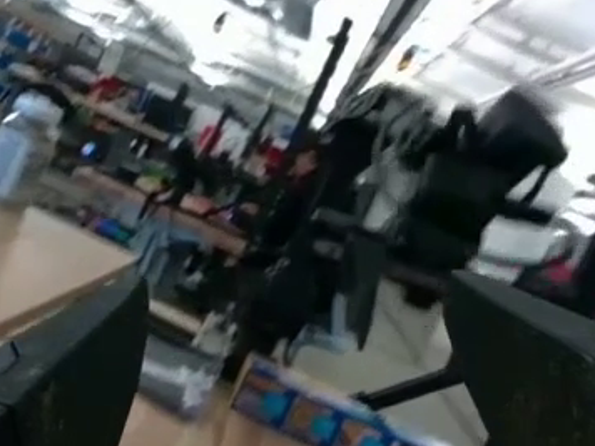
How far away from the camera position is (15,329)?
12.36 inches

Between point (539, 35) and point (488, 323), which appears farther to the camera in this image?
point (539, 35)

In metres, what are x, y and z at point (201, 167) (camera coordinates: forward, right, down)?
(2.617, -0.475, -0.271)

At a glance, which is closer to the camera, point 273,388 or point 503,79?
point 273,388

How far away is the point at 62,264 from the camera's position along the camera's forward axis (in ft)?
1.43

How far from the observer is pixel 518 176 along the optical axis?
1.360ft

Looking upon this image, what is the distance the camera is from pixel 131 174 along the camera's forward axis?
260.4 centimetres

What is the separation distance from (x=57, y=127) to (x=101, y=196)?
197.6 cm

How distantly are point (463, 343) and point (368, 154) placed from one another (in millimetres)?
667

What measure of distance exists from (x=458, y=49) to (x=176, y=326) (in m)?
4.27

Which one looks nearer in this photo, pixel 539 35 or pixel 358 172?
pixel 358 172

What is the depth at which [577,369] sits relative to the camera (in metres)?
0.07

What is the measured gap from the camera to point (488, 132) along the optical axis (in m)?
0.42

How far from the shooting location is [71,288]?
394 mm

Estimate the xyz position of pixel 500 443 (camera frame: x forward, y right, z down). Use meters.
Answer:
(0.092, 0.032, 0.035)

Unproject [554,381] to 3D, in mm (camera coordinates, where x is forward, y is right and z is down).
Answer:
(77, 34, 21)

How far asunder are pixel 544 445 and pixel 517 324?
0.66 inches

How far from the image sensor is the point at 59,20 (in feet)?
14.99

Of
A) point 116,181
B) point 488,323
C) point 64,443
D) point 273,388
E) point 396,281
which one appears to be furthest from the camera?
point 116,181

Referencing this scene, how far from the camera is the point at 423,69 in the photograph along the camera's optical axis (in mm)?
4669

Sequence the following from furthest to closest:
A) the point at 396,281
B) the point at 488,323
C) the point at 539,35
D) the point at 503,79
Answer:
the point at 503,79
the point at 539,35
the point at 396,281
the point at 488,323

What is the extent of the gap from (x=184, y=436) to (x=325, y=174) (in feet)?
1.27

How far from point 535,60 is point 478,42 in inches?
17.23
